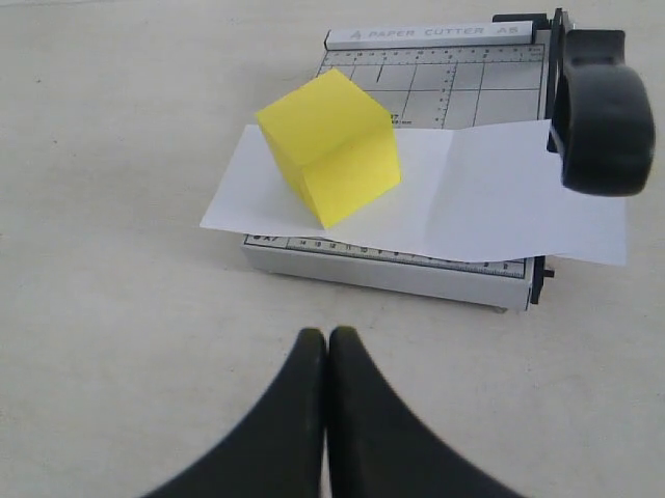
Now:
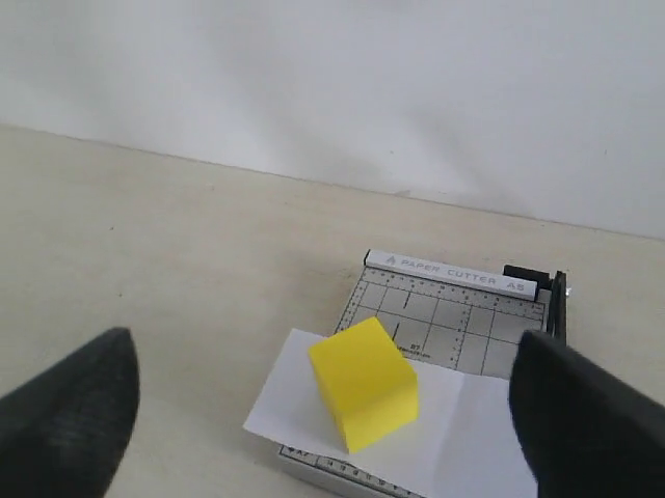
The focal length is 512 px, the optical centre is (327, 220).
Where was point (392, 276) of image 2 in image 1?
[359, 54]
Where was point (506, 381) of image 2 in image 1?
[501, 124]
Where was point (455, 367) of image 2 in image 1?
[442, 126]
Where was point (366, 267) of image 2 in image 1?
[328, 50]
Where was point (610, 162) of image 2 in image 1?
out of view
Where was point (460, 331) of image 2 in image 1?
[445, 91]
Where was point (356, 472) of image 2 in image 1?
[334, 245]
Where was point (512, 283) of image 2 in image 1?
[504, 28]
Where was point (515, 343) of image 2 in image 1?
[511, 89]
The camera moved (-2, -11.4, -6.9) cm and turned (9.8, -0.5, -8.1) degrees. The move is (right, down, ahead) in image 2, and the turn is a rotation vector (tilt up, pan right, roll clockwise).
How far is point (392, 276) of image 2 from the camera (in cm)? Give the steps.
Match in image 1: (359, 54)
Lens distortion: small
Without the rotation = (359, 54) rotated by (-9.8, 0.5, 8.1) degrees = (378, 152)
Disparity in y = 152 - 276 = -124 px
Pixels from centre = 152 - 220 = -68 px
Depth = (focal length * move down - pixels from centre * move ahead) / disparity = (512 * (-11.4) - (-68) * (-6.9)) / (-124) = (-5836.8 - 469.2) / (-124) = -6306 / (-124) = 50.9 cm
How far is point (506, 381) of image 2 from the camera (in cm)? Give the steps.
Match in image 1: (501, 124)
Lens distortion: small
Without the rotation = (501, 124) rotated by (-9.8, 0.5, 8.1) degrees = (509, 238)
Disparity in y = 238 - 381 = -143 px
Pixels from centre = 238 - 220 = 18 px
Depth = (focal length * move down - pixels from centre * move ahead) / disparity = (512 * (-11.4) - 18 * (-6.9)) / (-143) = (-5836.8 - (-124.2)) / (-143) = -5712.6 / (-143) = 39.9 cm
